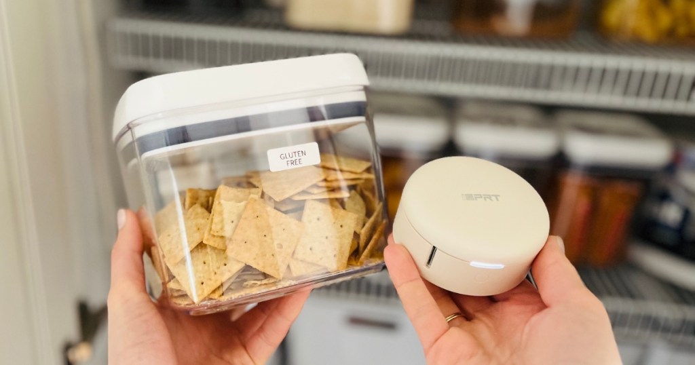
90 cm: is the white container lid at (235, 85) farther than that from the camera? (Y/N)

N

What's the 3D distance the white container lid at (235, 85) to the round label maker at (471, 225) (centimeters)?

16.3 cm

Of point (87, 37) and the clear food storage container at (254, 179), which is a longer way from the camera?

point (87, 37)

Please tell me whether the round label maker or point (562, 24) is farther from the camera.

point (562, 24)

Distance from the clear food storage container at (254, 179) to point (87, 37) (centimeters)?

21.4 cm

